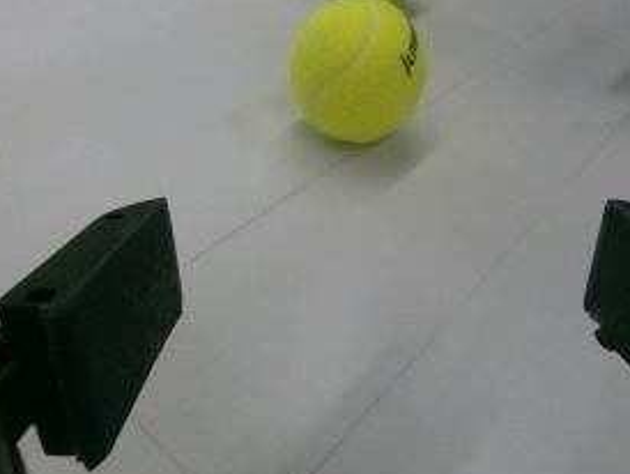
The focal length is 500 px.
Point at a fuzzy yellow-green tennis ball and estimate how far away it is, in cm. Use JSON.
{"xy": [357, 49], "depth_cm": 21.2}
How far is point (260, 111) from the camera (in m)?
0.271
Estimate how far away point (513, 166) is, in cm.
25.7
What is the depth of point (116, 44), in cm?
30.7
